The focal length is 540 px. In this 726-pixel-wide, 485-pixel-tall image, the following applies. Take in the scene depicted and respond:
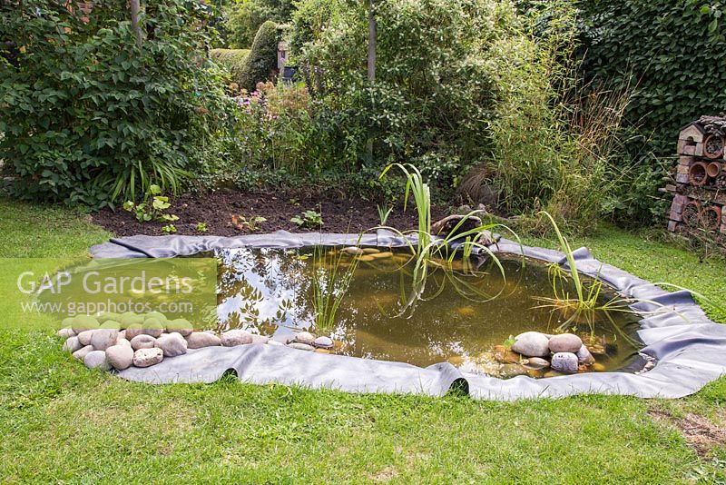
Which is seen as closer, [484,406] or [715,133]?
[484,406]

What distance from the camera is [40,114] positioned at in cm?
427

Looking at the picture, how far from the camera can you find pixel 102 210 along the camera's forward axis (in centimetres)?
450

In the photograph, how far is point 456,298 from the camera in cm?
341

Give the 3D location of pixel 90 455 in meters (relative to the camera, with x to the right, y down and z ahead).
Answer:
(-0.84, 0.65, 1.66)

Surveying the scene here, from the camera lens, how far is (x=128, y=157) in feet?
15.0

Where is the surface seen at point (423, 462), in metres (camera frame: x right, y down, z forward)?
(0.19, 0.69, 1.69)

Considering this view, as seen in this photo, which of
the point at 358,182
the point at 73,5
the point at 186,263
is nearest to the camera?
the point at 186,263

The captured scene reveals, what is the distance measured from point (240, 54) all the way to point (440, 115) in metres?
8.91

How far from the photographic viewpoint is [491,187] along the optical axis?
5316 millimetres

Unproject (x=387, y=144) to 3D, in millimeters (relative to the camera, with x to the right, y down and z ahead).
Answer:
(256, -1040, 5746)

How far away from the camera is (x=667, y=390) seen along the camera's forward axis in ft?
7.18

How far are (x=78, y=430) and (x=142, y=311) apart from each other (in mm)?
1136

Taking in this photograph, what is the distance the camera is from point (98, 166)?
4492 millimetres

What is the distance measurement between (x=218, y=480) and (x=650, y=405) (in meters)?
1.60

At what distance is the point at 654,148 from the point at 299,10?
431 cm

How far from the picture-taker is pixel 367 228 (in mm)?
4836

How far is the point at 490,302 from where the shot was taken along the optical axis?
3.36 meters

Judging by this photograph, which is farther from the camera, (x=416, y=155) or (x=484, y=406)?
(x=416, y=155)

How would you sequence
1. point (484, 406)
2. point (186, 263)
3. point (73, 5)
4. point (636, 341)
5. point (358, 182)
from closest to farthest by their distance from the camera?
point (484, 406) < point (636, 341) < point (186, 263) < point (73, 5) < point (358, 182)

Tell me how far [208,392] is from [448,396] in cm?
91

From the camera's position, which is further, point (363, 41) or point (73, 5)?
point (363, 41)

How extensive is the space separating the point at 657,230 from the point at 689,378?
2969 millimetres
